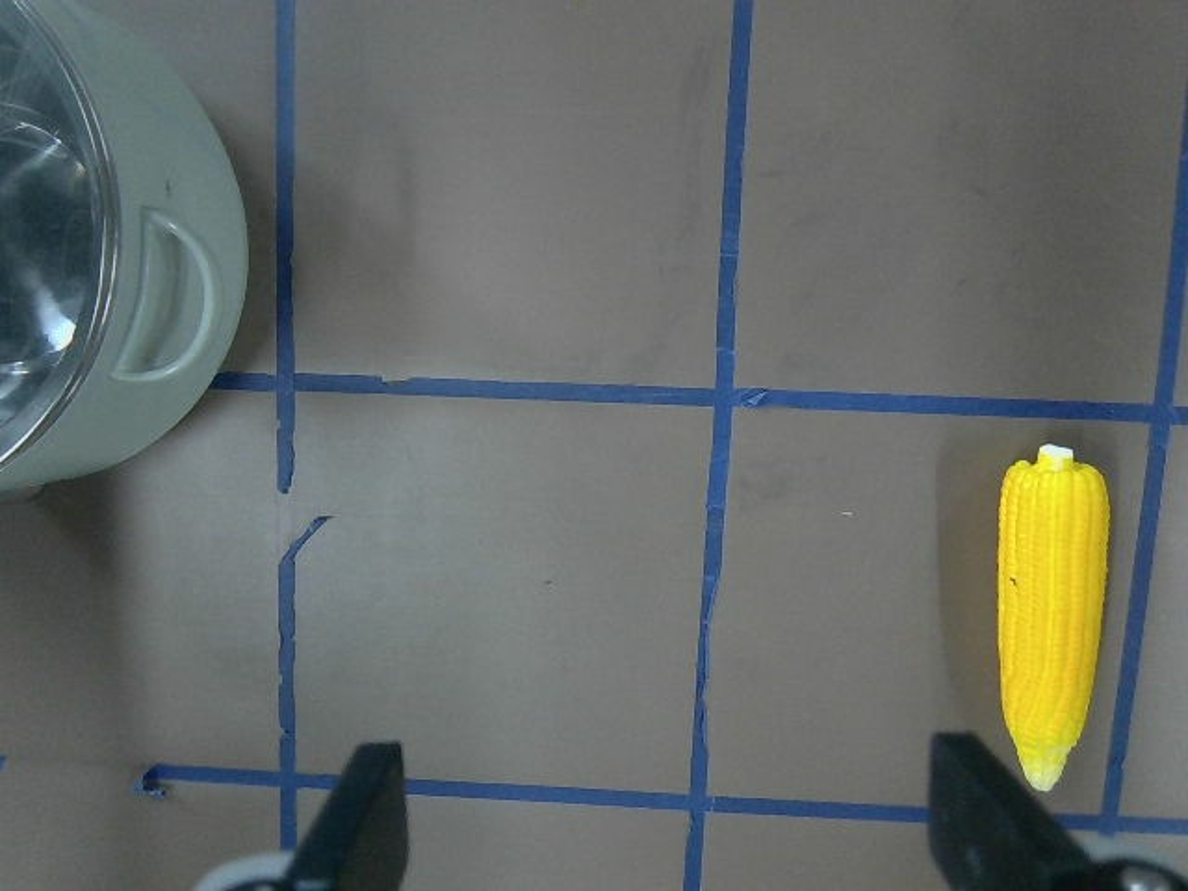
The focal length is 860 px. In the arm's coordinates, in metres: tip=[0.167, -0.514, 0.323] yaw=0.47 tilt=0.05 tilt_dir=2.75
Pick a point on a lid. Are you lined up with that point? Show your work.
Lid: at (56, 171)
Going straight down, the gripper lands at: (645, 514)
Error right in the image ≈ -0.284 m
Error up in the image ≈ 0.182 m
Image right, in the arm's axes = (cos(yaw), sin(yaw)) = (cos(0.47), sin(0.47)) = (0.892, 0.453)
Image up, in the arm's axes = (-sin(yaw), cos(yaw)) = (-0.453, 0.892)
Move = error right × image right + error up × image up = -0.284 × (0.892, 0.453) + 0.182 × (-0.453, 0.892) = (-0.336, 0.034) m
Goal = tip + move = (0.167, -0.514) + (-0.336, 0.034) = (-0.169, -0.480) m
Length of the move = √((-0.336)² + 0.034²) = 0.338 m
Lined up (within 0.02 m)? 0.338 ≥ 0.02, so no
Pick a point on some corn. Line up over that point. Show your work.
Corn: at (1053, 509)
Going straight down, the gripper lands at: (645, 514)
Error right in the image ≈ 0.201 m
Error up in the image ≈ 0.005 m
Image right, in the arm's axes = (cos(yaw), sin(yaw)) = (cos(0.47), sin(0.47)) = (0.892, 0.453)
Image up, in the arm's axes = (-sin(yaw), cos(yaw)) = (-0.453, 0.892)
Move = error right × image right + error up × image up = 0.201 × (0.892, 0.453) + 0.005 × (-0.453, 0.892) = (0.177, 0.096) m
Goal = tip + move = (0.167, -0.514) + (0.177, 0.096) = (0.344, -0.418) m
Length of the move = √(0.177² + 0.096²) = 0.201 m
Lined up to begin with (within 0.02 m)? 0.201 ≥ 0.02, so no
